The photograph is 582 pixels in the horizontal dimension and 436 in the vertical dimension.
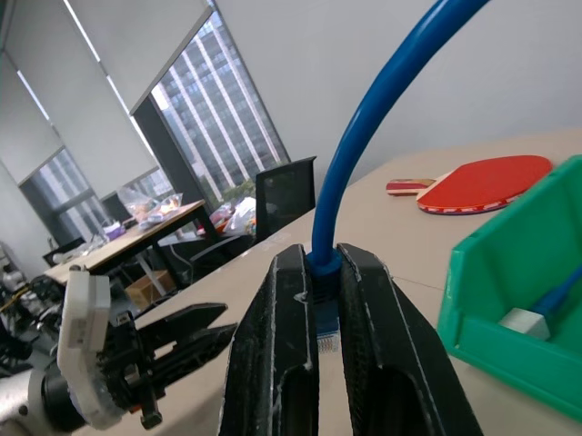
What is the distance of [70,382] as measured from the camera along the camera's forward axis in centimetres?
22.3

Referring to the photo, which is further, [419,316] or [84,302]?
[84,302]

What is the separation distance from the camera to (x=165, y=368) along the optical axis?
0.840 feet

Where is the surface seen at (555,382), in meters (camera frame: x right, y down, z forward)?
(0.123, 0.076, 0.162)

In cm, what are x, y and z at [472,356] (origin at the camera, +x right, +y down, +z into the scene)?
(10.7, 8.0, 20.3)

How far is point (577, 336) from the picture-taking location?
0.211 meters

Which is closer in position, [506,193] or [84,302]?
[84,302]

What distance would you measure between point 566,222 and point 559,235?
13mm

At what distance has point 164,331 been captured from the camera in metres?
0.283

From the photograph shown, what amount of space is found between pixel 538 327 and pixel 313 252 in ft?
0.641

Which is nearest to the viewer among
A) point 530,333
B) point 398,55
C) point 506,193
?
point 398,55

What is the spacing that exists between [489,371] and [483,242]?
7.7cm

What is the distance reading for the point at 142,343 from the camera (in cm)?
26.1

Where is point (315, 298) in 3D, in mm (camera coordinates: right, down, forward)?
(7, 20, 90)

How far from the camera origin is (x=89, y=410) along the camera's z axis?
0.228 meters

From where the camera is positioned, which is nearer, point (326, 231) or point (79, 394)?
point (326, 231)

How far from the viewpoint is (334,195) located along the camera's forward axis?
0.076 metres

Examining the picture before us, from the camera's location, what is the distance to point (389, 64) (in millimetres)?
65

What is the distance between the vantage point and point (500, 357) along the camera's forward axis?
19.0cm

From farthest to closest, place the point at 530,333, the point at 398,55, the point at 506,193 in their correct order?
1. the point at 506,193
2. the point at 530,333
3. the point at 398,55

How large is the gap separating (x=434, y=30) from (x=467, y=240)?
19.8cm

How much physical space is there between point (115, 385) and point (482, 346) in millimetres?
231

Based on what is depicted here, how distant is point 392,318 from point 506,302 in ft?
0.678
